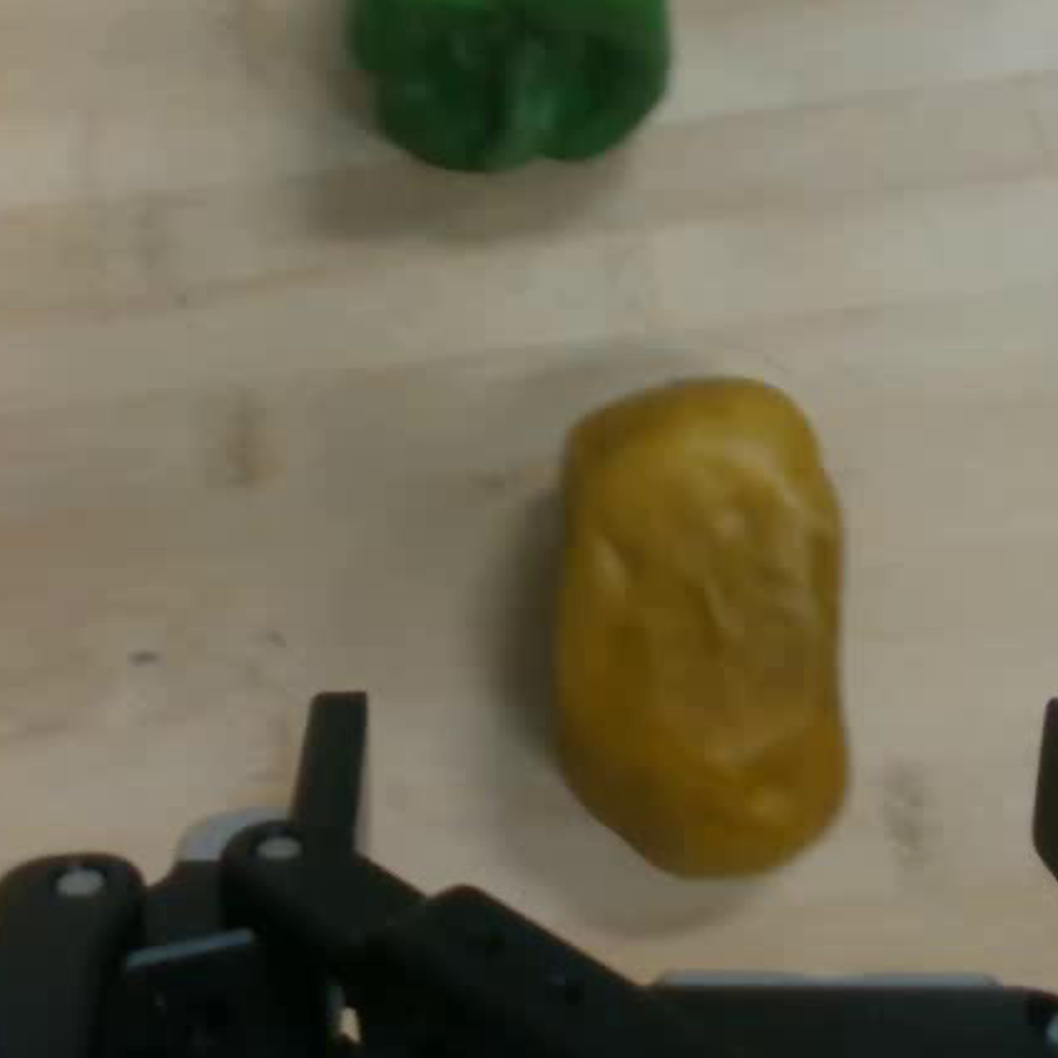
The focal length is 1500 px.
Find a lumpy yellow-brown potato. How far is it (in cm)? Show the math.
Location: (700, 616)
Edge pixels: (691, 379), (703, 877)
Apparent span = √((703 − 691)² + (877 − 379)²) = 498 px
Physical span ≈ 9.3 cm
Distance = focal length × physical span ÷ apparent span = 1500 × 9.3 ÷ 498 = 28.0 cm
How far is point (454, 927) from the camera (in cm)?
11.2
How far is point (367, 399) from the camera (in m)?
0.331
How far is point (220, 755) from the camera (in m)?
0.315
